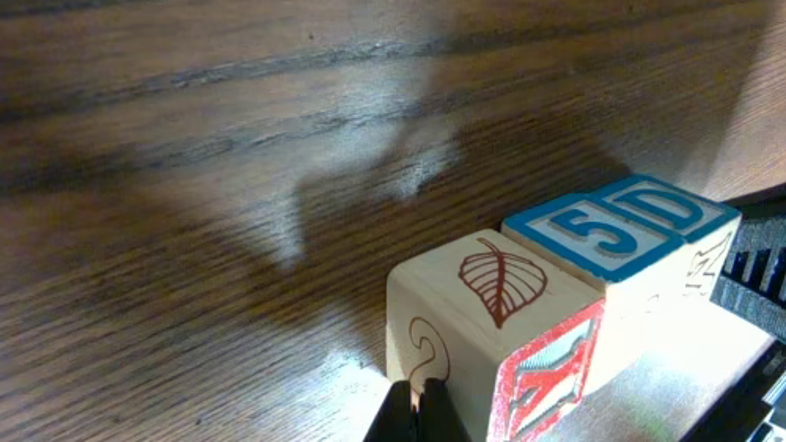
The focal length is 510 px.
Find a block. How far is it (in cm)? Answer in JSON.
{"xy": [492, 313], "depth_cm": 8.6}
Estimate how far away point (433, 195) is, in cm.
9.7
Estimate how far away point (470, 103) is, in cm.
9.3
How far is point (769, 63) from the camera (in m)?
0.172
